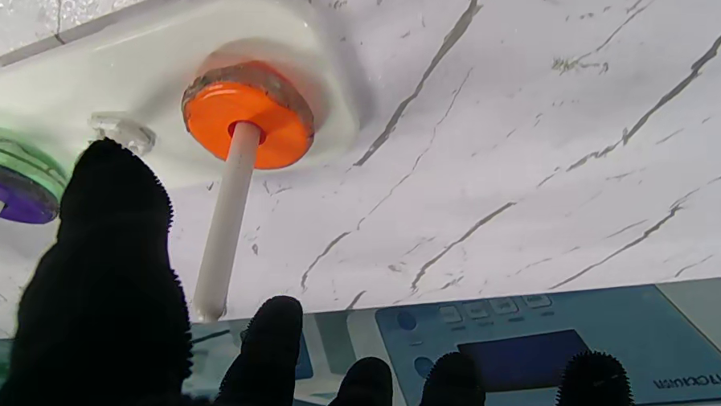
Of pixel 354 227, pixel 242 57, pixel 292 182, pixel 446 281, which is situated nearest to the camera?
pixel 242 57

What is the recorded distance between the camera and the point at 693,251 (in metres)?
0.258

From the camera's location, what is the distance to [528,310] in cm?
52.0

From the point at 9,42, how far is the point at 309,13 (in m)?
0.126

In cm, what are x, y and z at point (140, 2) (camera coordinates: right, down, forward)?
(-7.8, -7.1, 15.4)

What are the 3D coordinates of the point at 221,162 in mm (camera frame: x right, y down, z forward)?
(-67, -19, 210)

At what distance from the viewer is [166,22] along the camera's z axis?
0.489ft

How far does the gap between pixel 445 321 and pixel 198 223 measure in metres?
0.369

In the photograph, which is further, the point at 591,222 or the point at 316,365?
the point at 316,365

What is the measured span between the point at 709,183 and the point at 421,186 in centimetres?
12.9

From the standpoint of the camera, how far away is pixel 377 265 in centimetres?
30.4

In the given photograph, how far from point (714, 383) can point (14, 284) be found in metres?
0.675

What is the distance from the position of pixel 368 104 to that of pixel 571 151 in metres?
0.092

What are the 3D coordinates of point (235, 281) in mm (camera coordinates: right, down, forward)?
(-102, 65, 351)

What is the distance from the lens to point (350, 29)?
158 millimetres

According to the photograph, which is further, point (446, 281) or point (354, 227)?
point (446, 281)

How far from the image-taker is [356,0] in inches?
5.88

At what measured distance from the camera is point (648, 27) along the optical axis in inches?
5.95

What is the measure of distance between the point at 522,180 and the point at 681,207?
0.081 m

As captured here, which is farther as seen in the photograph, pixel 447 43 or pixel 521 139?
pixel 521 139

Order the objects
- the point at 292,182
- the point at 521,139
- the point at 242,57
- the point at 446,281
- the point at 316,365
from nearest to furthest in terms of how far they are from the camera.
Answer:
the point at 242,57
the point at 521,139
the point at 292,182
the point at 446,281
the point at 316,365

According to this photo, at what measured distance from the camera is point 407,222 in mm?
257

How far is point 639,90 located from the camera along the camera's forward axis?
0.171 metres
